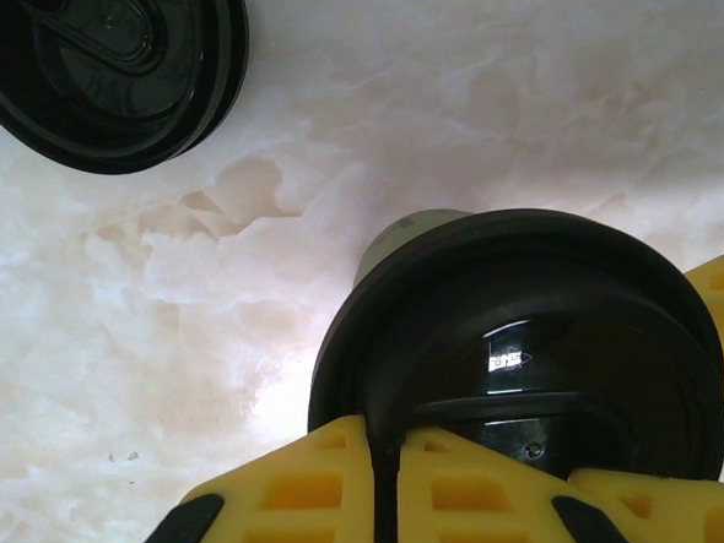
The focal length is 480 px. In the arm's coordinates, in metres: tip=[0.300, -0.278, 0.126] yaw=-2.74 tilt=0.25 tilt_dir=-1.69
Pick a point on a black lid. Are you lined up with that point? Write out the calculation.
Black lid: at (124, 63)
Where the gripper would land: (354, 286)
Gap right in the image ~ -0.074 m
Gap up in the image ~ 0.084 m
Image right, in the arm's axes = (cos(yaw), sin(yaw)) = (cos(-2.74), sin(-2.74)) = (-0.920, -0.391)
Image up, in the arm's axes = (-sin(yaw), cos(yaw)) = (0.391, -0.920)
Move = gap right * image right + gap up * image up = -0.074 * (-0.920, -0.391) + 0.084 * (0.391, -0.920) = (0.101, -0.048) m
New position = tip + move = (0.300, -0.278) + (0.101, -0.048) = (0.401, -0.326) m
Length of the move = sqrt(0.101**2 + (-0.048)**2) = 0.112 m
Lined up (within 0.02 m)? 0.112 >= 0.02, so no
